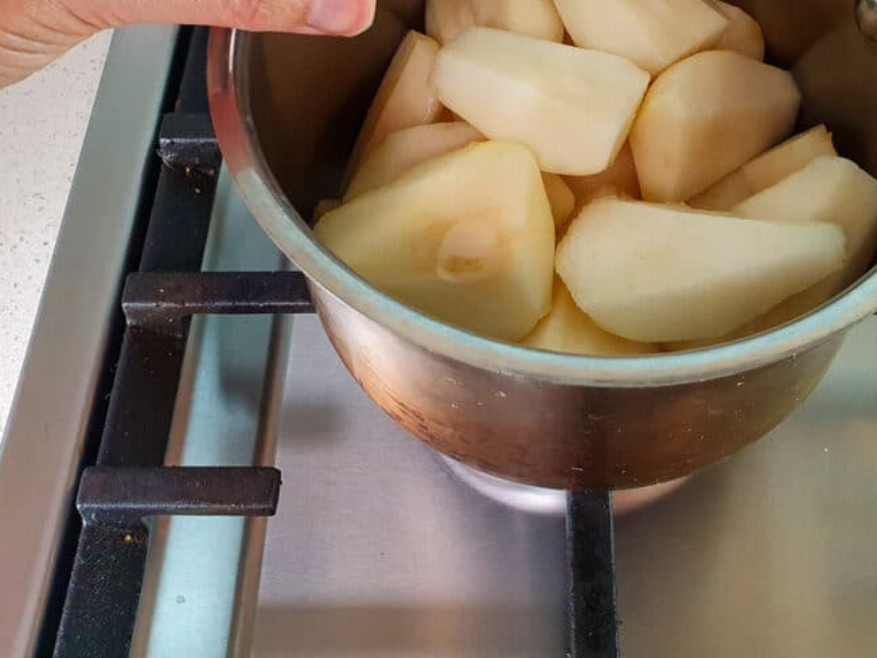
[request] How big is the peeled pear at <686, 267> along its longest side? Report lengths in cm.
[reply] 5.8 centimetres
